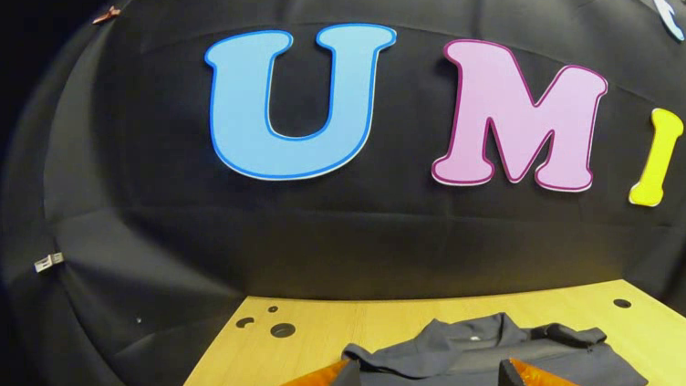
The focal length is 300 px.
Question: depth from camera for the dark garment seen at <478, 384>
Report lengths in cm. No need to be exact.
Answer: About 31 centimetres.

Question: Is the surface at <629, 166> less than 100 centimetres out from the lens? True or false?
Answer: True.

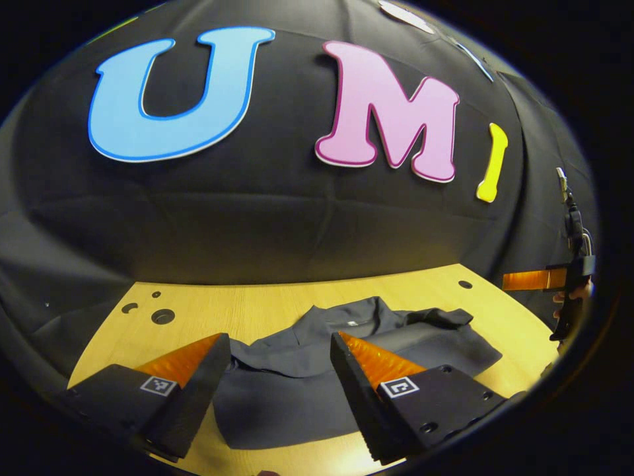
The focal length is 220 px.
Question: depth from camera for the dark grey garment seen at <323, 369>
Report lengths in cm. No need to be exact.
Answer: About 27 centimetres.

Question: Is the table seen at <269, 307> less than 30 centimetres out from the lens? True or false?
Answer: False.

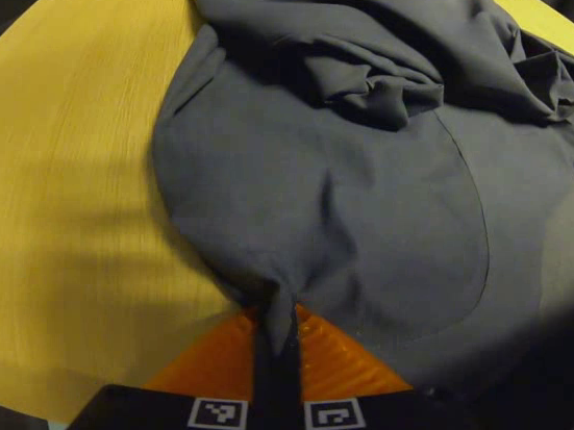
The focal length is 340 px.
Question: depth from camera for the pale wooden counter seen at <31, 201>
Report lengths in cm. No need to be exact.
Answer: About 17 centimetres.

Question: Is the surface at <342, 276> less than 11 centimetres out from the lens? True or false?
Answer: False.

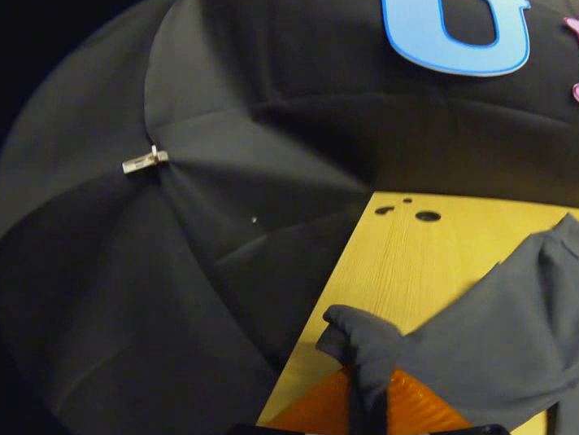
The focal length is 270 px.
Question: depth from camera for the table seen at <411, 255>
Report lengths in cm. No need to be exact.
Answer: About 38 centimetres.

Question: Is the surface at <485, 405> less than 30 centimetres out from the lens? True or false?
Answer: True.

